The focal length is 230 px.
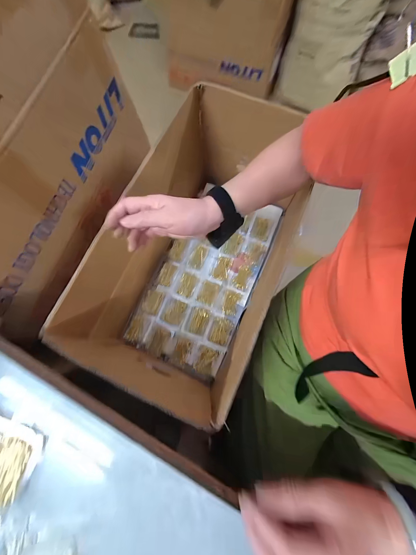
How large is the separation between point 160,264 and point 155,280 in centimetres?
5.0

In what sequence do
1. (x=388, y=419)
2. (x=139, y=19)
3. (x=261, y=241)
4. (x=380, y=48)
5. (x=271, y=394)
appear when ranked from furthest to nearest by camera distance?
(x=139, y=19), (x=380, y=48), (x=261, y=241), (x=271, y=394), (x=388, y=419)

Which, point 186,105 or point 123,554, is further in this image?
point 186,105

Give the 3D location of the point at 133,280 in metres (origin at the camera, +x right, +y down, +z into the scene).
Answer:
(-0.217, 0.009, 0.675)

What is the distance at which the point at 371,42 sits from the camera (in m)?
1.10

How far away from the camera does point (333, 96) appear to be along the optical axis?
129.4 cm

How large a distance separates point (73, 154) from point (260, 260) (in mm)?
527

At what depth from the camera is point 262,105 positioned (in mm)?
487

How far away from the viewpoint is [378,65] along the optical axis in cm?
119.0

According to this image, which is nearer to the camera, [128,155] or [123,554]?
[123,554]

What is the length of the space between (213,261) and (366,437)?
0.52 m

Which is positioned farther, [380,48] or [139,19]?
[139,19]

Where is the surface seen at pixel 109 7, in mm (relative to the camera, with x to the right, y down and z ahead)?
(-736, -2019, 1730)

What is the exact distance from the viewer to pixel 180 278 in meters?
0.71

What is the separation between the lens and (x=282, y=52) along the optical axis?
1098 mm

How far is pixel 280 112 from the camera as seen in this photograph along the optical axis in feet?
1.64

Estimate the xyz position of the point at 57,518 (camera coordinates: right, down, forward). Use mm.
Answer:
(-166, 265, 254)

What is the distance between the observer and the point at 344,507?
0.665 feet

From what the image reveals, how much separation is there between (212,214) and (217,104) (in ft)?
1.03

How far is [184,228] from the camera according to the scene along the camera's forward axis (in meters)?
0.32

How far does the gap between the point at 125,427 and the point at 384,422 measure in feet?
1.14

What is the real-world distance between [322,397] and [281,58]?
4.851ft

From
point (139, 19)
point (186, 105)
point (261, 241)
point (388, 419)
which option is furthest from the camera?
point (139, 19)
